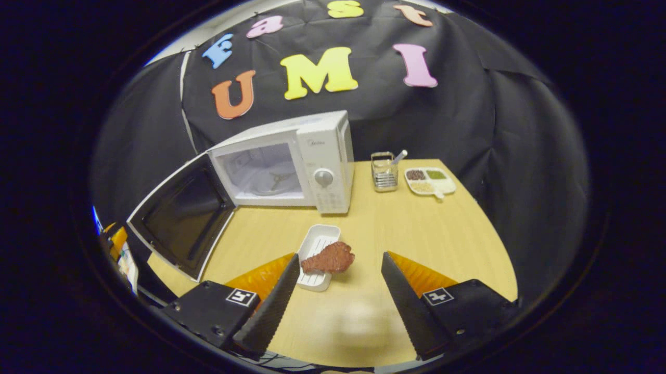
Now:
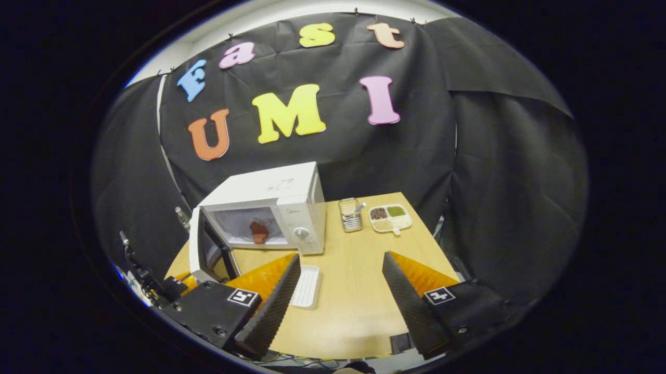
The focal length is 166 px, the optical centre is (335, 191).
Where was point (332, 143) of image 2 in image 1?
[365, 101]
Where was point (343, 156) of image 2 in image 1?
[377, 116]
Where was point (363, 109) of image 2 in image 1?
[398, 71]
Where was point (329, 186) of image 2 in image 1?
[360, 146]
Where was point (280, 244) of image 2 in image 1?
[295, 199]
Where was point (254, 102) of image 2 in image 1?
[282, 62]
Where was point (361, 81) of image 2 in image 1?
[395, 47]
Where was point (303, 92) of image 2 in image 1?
[334, 53]
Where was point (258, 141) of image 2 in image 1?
[285, 97]
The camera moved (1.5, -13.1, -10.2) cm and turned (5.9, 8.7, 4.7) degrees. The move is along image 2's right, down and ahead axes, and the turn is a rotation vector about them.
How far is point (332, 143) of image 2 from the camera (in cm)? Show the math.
Match in image 1: (365, 101)
Lens distortion: too large to triangulate
Depth by eye ≈ 81.4 cm
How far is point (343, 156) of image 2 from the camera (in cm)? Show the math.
Match in image 1: (377, 116)
Lens distortion: too large to triangulate
Depth by eye ≈ 84.0 cm
